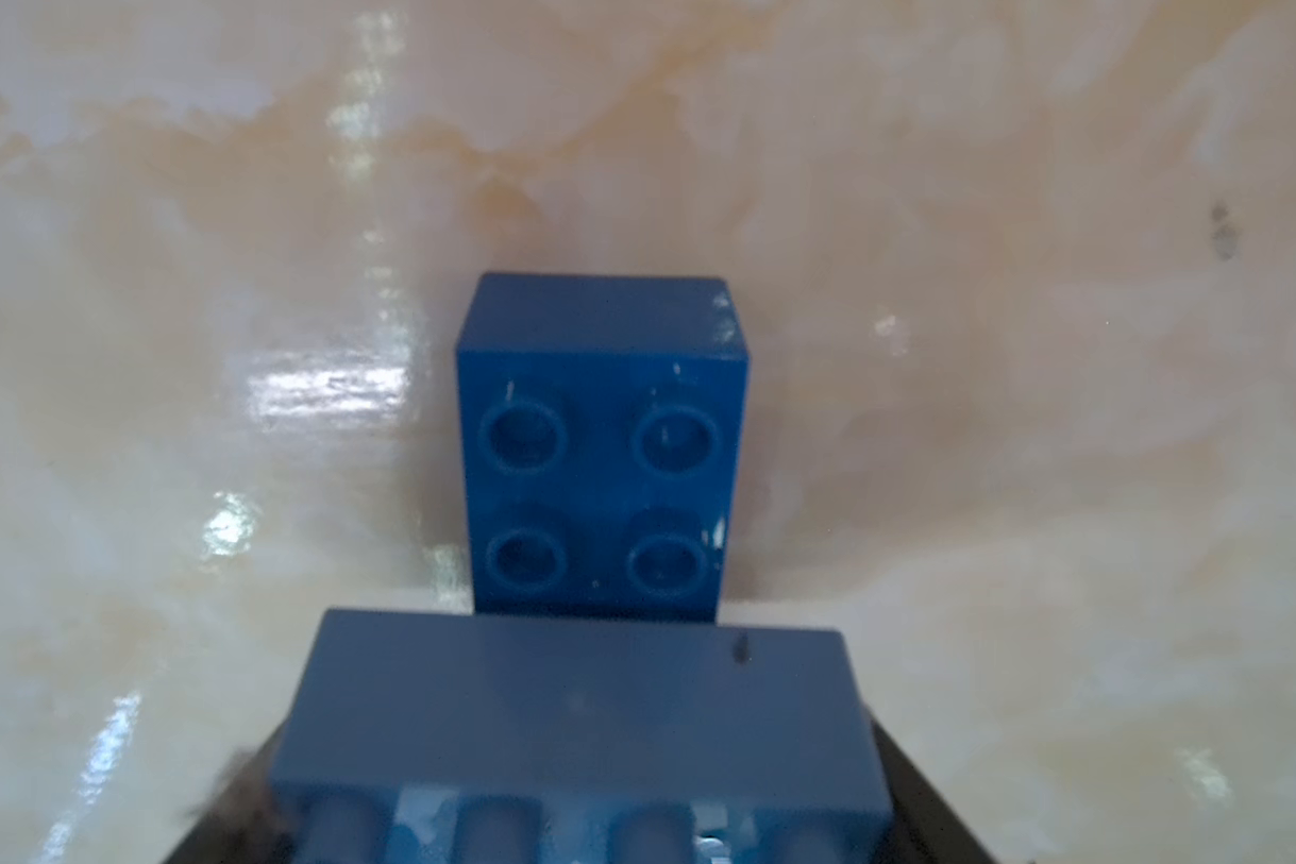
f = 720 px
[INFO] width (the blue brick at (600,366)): 3 cm
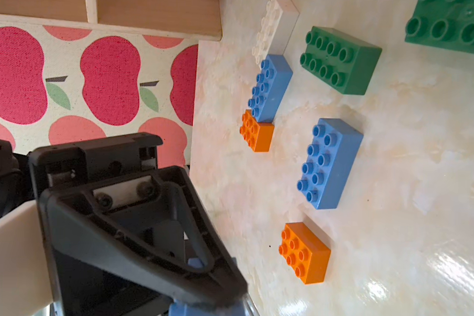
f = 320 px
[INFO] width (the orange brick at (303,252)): 4 cm
